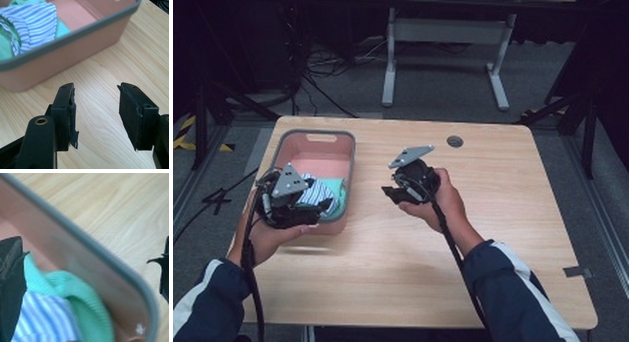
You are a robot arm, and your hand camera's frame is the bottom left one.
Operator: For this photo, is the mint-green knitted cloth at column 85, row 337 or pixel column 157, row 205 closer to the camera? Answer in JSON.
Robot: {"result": "mint-green knitted cloth at column 85, row 337"}
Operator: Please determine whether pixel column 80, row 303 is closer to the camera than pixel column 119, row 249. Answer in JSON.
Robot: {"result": true}
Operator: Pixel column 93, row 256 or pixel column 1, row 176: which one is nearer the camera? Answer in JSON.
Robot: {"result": "pixel column 93, row 256"}
